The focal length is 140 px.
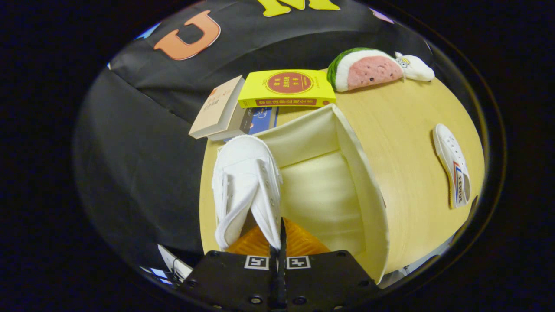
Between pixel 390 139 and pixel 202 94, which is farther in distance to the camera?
pixel 202 94

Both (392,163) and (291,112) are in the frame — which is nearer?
(392,163)

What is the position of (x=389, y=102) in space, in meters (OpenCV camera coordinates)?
(0.314, -0.186, 0.279)

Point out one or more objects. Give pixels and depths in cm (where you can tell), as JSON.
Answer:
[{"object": "yellow book", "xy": [286, 89], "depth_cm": 33.8}, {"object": "white canvas shoe", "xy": [244, 182]}, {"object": "small white plush", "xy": [414, 67]}, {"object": "wooden table", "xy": [411, 129]}, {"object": "watermelon-slice plush", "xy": [366, 69], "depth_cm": 24.7}, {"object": "open cream storage box", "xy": [346, 173], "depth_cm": 25.7}]

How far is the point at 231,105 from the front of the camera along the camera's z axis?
37.4 cm

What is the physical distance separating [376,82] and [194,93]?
798mm

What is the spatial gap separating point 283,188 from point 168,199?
695 millimetres

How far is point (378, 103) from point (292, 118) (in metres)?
0.268

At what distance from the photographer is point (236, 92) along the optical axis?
15.53 inches

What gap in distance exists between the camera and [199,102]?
0.611m

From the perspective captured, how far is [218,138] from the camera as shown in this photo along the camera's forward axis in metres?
0.415

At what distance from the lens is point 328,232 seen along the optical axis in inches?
8.75

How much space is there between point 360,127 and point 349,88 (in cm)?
14.9

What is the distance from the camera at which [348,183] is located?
24.8cm

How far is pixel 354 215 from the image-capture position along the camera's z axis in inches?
8.54

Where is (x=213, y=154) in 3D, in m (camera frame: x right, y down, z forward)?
(-0.255, -0.016, 0.481)

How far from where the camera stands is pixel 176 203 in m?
0.578

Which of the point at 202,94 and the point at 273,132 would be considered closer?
the point at 273,132
